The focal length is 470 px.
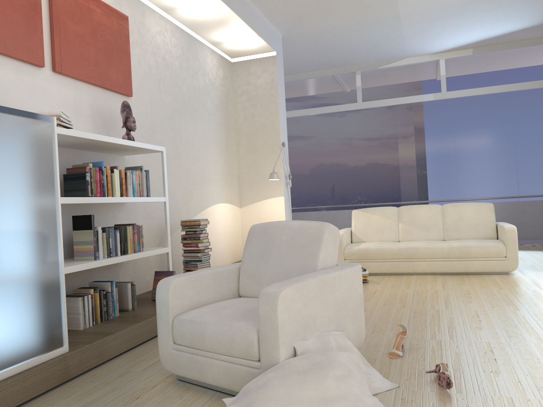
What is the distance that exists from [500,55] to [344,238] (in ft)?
17.1

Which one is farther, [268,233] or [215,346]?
[268,233]

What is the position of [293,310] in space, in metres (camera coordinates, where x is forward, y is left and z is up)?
(2.26, -0.11, -0.51)

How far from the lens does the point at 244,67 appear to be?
7.12 meters

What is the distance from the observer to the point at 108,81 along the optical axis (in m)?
4.29

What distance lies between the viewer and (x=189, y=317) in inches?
102

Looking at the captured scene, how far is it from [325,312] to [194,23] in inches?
175

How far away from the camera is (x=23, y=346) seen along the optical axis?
2.49m

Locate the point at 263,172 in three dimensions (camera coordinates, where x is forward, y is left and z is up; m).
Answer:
(7.03, 0.12, 0.46)

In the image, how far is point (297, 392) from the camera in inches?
78.8

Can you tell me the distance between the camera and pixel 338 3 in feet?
20.4

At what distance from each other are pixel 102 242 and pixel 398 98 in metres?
6.85

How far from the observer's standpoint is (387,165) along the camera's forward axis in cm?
1519

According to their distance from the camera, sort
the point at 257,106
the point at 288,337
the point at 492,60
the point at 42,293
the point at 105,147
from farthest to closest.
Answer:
1. the point at 492,60
2. the point at 257,106
3. the point at 105,147
4. the point at 42,293
5. the point at 288,337

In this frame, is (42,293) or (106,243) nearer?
(42,293)

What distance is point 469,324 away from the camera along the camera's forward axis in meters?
3.50

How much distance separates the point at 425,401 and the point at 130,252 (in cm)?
258

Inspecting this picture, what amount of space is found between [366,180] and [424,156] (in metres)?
6.11

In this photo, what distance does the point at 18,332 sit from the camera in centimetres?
247

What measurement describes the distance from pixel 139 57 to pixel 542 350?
14.2 feet

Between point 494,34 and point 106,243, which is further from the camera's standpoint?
point 494,34

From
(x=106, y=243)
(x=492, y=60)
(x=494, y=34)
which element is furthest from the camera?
(x=492, y=60)

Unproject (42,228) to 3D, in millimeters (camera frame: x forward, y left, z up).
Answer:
(2651, 1293, -139)
